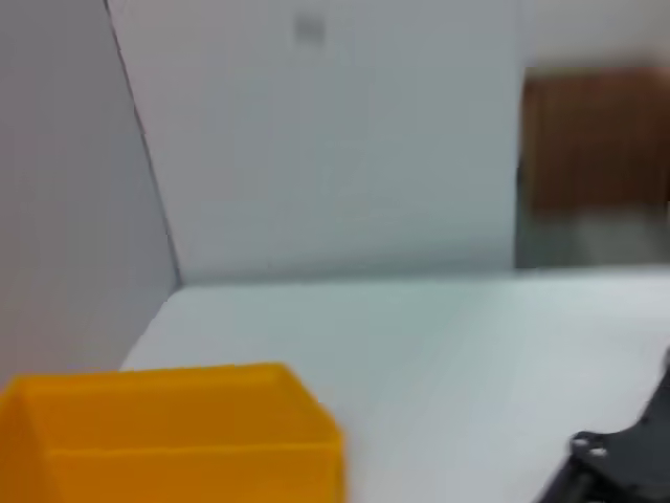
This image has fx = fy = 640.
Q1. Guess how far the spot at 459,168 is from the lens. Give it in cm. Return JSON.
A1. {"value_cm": 69.1}

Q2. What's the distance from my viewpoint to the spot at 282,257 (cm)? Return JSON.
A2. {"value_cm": 76.2}

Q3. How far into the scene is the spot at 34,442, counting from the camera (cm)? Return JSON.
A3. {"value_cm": 42.1}

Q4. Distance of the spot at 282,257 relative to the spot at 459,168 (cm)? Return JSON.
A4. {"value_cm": 23.0}

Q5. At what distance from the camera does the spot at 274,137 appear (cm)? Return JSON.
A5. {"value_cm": 69.2}

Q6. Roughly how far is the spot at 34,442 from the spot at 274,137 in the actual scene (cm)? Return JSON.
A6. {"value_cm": 39.3}

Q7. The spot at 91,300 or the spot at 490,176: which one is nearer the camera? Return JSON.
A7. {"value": "spot at 91,300"}

